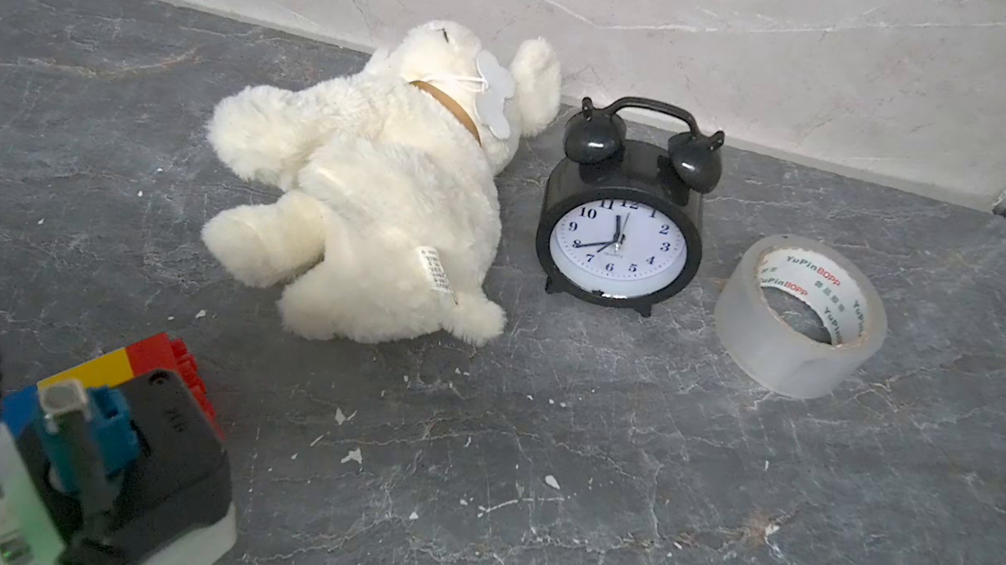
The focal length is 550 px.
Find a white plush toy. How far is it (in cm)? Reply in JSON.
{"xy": [378, 204], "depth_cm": 25.5}
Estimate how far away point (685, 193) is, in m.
0.307
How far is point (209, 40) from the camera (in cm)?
48.9
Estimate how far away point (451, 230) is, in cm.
28.2
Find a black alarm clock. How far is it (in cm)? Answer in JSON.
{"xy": [619, 223], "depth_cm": 31.6}
